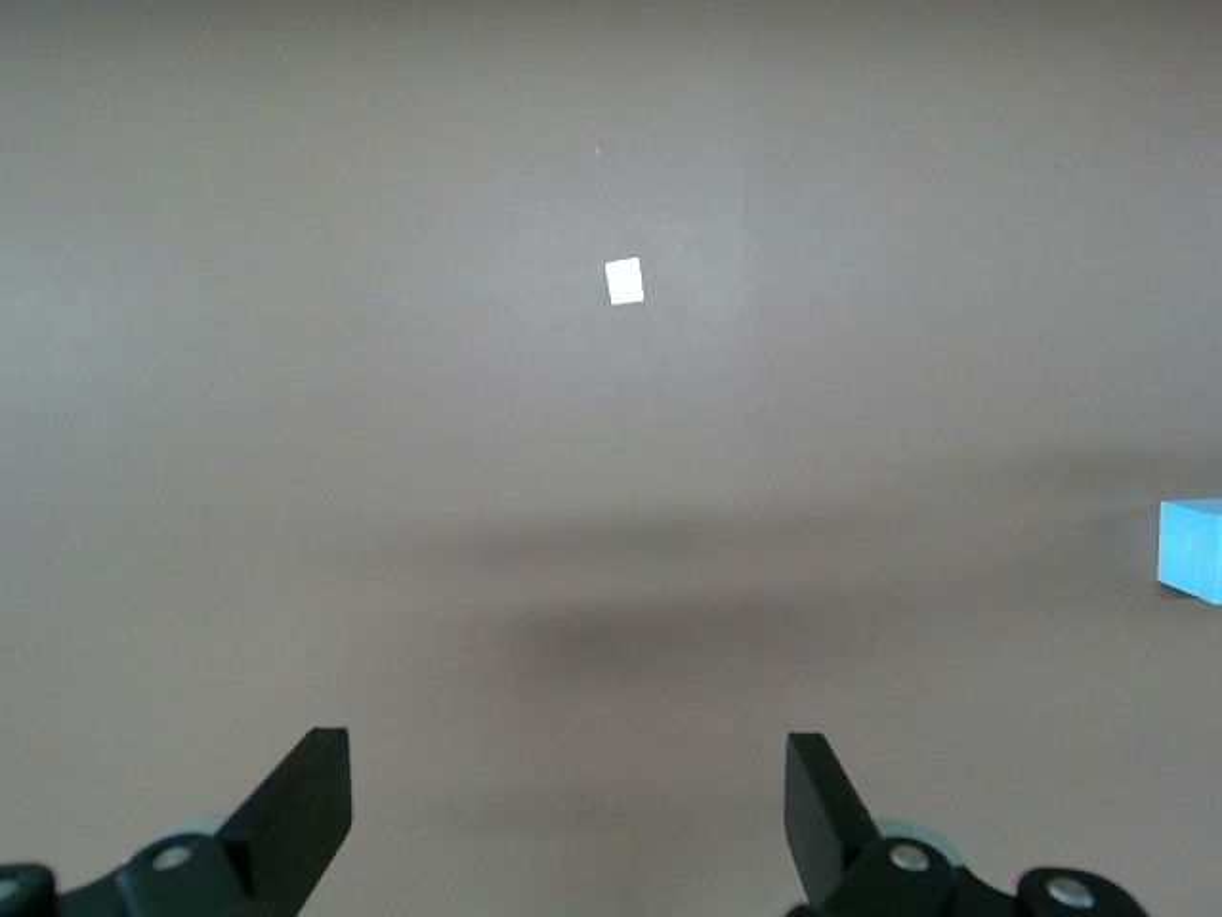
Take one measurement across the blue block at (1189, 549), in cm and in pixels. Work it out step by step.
Real size ≈ 6.5 cm
Opposite edges: (1189, 501), (1189, 593)
Size in pixels = 593 - 501 = 92 px
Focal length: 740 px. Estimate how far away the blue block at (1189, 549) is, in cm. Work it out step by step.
Depth = focal length × real size / size in pixels = 740 × 6.5 / 92 = 52.3 cm
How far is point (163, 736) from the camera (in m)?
0.602
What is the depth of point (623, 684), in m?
0.576
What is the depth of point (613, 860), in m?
0.599
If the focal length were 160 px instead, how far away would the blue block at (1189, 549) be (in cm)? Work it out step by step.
Depth = focal length × real size / size in pixels = 160 × 6.5 / 92 = 11.3 cm
